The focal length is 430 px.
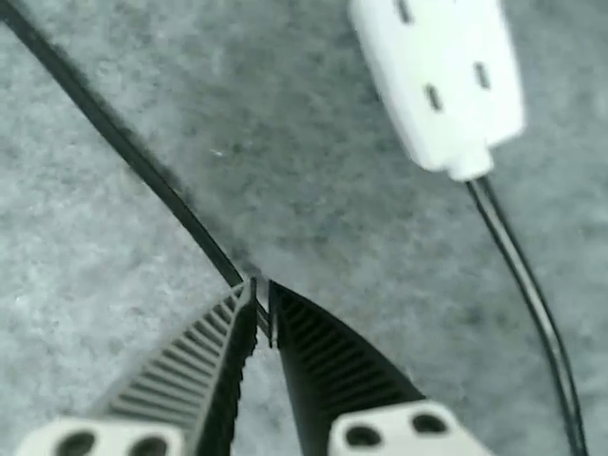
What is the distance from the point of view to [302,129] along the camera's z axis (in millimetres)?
114

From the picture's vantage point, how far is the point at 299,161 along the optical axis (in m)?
0.117

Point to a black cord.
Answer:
(124, 152)

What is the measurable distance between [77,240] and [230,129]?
57 mm

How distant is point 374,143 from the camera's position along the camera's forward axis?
0.115 meters

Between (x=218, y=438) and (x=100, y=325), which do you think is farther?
(x=100, y=325)

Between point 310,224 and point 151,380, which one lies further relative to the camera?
point 310,224

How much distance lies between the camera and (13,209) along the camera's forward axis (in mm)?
124

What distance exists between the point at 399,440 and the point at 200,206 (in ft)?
0.262

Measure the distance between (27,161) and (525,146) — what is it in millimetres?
132

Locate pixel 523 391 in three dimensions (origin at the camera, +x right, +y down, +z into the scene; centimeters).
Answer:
(7.7, 5.6, 14.6)

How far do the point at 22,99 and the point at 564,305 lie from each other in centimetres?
16.3

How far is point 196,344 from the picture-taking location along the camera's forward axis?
9.6 centimetres

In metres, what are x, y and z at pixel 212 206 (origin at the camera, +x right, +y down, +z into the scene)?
(-0.024, -0.005, 0.123)

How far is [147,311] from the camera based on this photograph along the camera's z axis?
137mm

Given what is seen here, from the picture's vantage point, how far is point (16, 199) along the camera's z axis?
0.122m

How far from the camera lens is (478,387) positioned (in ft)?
0.476
